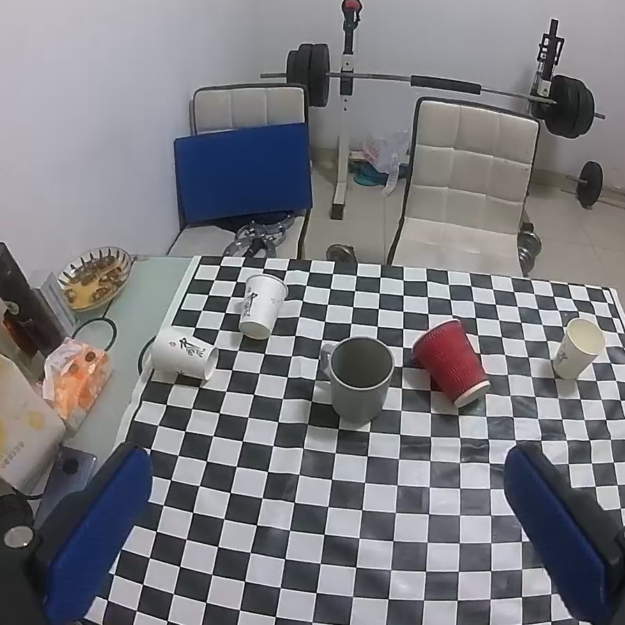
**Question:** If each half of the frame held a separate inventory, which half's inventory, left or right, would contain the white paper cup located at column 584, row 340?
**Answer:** right

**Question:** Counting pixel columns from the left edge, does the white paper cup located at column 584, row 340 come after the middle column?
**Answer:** yes

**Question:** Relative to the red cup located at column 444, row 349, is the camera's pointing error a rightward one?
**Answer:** no

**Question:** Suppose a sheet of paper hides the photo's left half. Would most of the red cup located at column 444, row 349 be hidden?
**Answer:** no

